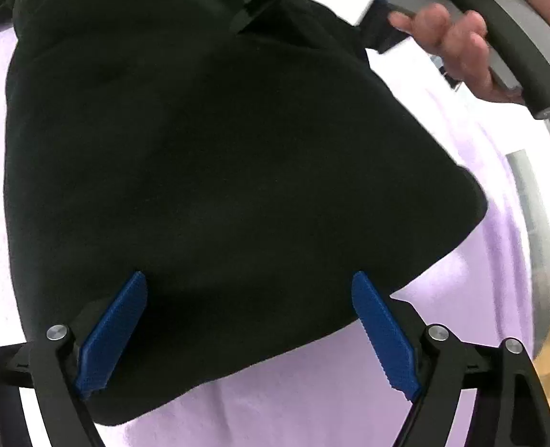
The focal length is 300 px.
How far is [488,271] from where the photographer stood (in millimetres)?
327

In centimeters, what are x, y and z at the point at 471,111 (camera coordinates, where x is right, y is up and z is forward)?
(35.2, 18.7, 41.5)

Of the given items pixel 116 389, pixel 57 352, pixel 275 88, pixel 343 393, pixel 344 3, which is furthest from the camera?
pixel 344 3

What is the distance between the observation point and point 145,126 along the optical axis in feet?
0.425

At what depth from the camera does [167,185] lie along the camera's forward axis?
0.422 feet

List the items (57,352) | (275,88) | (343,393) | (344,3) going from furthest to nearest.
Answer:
(344,3)
(343,393)
(275,88)
(57,352)

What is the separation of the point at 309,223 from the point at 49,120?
0.486ft

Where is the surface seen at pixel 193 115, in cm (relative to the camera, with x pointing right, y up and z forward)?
(-4.0, 5.4, 13.8)

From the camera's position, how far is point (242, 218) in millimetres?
131

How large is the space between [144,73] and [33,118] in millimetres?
70

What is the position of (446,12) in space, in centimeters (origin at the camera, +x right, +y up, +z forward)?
(10.3, 11.6, 11.7)

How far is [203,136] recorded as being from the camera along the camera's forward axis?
0.454 feet

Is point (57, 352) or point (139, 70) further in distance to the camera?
point (139, 70)

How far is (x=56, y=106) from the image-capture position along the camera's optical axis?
0.120 metres

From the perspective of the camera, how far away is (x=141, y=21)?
0.134m

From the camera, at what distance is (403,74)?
0.370m

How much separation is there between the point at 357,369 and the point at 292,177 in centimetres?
18.2

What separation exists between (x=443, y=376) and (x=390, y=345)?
2.5 cm

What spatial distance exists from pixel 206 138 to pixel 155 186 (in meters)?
0.034

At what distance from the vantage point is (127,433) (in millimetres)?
142

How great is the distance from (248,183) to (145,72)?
0.084 meters

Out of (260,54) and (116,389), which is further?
(260,54)
